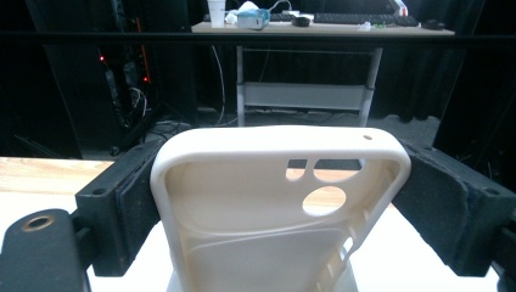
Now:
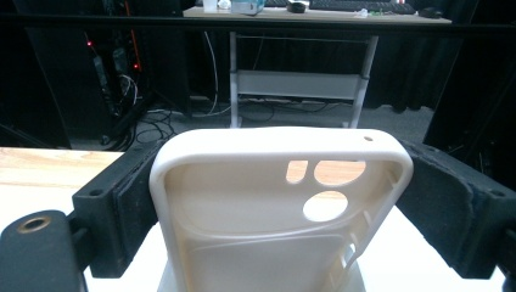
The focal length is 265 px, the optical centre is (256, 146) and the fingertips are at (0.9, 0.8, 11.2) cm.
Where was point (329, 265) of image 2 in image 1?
[327, 258]
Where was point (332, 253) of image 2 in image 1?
[330, 246]
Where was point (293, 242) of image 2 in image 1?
[292, 237]
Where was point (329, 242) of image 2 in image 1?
[327, 236]
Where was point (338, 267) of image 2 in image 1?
[337, 259]
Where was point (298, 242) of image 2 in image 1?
[297, 236]
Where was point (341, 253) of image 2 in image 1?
[339, 246]
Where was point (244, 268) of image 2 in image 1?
[245, 265]
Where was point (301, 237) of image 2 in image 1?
[299, 232]
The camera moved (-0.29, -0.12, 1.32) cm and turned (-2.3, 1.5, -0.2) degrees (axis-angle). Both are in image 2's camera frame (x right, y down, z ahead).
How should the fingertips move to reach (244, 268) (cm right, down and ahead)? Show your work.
Same point in image 1: (245, 265)
Lens distortion: small
With the camera's turn undone = (245, 265) rotated by (2.3, -1.5, 0.2) degrees = (238, 253)
Shift in y = 253 - 268 = -15 px
Pixels from centre = 253 - 146 = 107 px
Depth = (focal length × move down - pixels from centre × move ahead) / shift = (265 × (-0.12) - 107 × 1.32) / (-15) = (-31.8 - 141.24) / (-15) = -173.04 / (-15) = 11.5 cm
Right of the camera = (x - centre x) × depth / focal length = (244 - 256) × 11.5 / 265 = -0.5 cm
Down from the camera = (y - centre y) × depth / focal length = (268 - 146) × 11.5 / 265 = 5.3 cm
From the fingertips = (right, down, depth) - fingertips = (-0.5, 5.3, 11.5) - (0.9, 0.8, 11.2) = (-1.4, 4.5, 0.3) cm
If I closed now, would that point be between the fingertips? no
